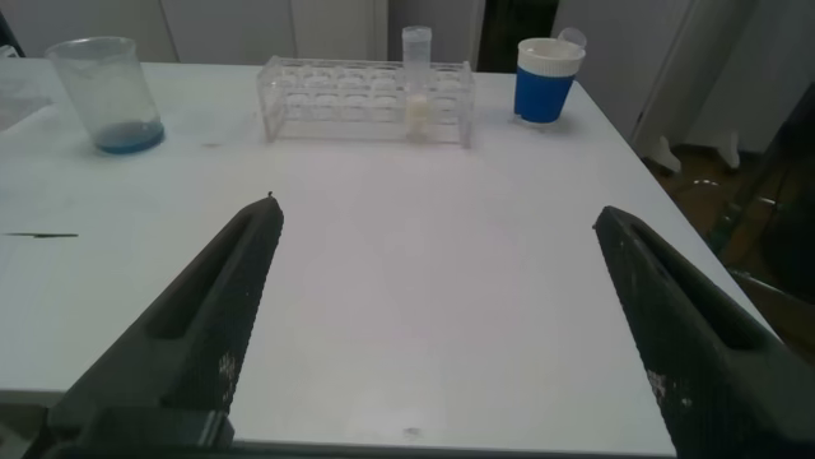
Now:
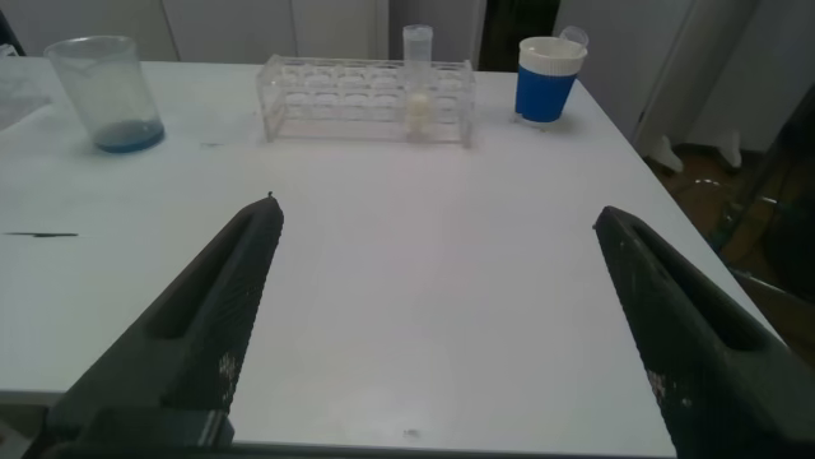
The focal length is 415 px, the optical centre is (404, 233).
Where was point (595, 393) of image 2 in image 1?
[593, 392]
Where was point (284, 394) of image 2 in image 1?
[284, 393]
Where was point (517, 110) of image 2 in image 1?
[516, 111]
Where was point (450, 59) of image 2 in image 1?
[449, 60]
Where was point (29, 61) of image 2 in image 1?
[31, 62]
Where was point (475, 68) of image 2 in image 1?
[474, 69]
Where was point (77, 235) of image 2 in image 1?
[76, 235]
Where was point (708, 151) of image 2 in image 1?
[707, 151]
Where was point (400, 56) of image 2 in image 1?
[399, 57]
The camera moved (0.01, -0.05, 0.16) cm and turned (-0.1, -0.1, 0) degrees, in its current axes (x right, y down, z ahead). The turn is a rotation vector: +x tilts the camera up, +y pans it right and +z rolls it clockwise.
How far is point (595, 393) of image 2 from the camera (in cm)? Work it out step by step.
Match in image 1: (593, 392)
Lens distortion: small
Without the rotation = (593, 392) rotated by (0.1, 0.1, 0) degrees = (594, 391)
Parallax in y = 391 - 393 = -2 px, too small to triangulate
Estimated depth ≈ 25.8 cm
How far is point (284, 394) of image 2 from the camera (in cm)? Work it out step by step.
Match in image 1: (284, 393)
Lens distortion: small
Without the rotation = (284, 393) rotated by (0.1, 0.1, 0) degrees = (285, 392)
Parallax in y = 392 - 394 = -2 px, too small to triangulate
Estimated depth ≈ 25.4 cm
